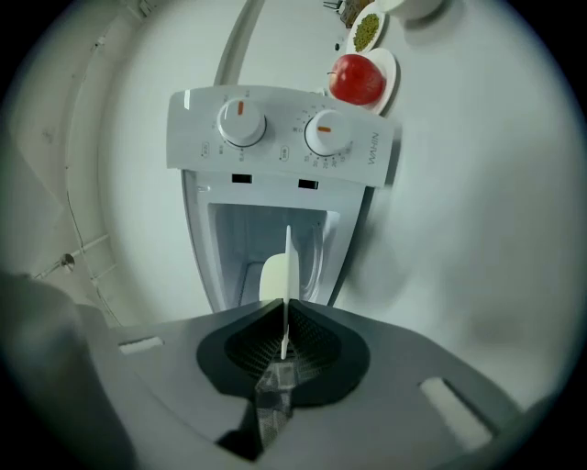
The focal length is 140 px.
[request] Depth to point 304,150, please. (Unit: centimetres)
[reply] 11.9 cm.
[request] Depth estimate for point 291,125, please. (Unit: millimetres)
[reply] 107 mm from the camera.
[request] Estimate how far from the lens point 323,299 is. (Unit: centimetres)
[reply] It's about 26.3 cm away.
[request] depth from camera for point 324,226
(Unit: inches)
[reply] About 9.4 in from the camera.
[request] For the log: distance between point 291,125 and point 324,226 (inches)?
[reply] I get 6.6 in.
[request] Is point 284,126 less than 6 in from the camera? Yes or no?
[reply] yes
